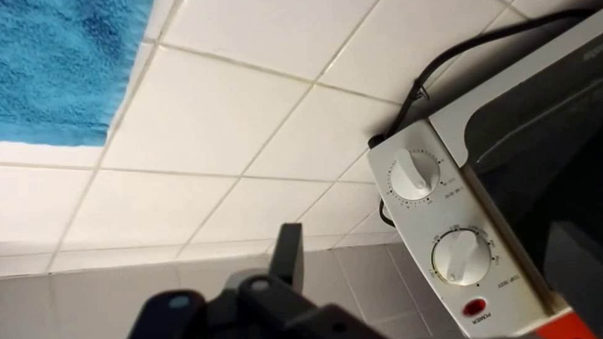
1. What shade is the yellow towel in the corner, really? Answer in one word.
Blue
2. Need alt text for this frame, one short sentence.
A tilted wrist-camera view of a toaster oven against a tiled wall, with a towel in the corner.
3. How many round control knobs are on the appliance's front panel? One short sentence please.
There are two round knobs on the panel.
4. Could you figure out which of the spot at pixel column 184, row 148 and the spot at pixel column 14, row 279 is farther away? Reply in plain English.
That would be the spot at pixel column 14, row 279.
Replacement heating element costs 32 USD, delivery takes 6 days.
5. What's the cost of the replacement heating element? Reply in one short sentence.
The replacement heating element costs 32 USD.
